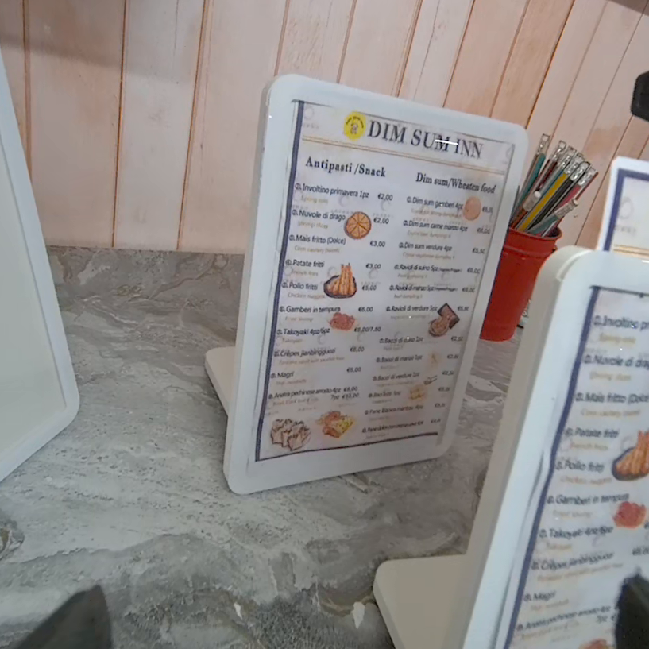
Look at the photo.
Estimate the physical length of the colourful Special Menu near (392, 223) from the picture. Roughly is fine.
I'd say 184 millimetres.
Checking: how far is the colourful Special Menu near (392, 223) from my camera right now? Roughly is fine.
The colourful Special Menu near (392, 223) sits about 284 millimetres away.
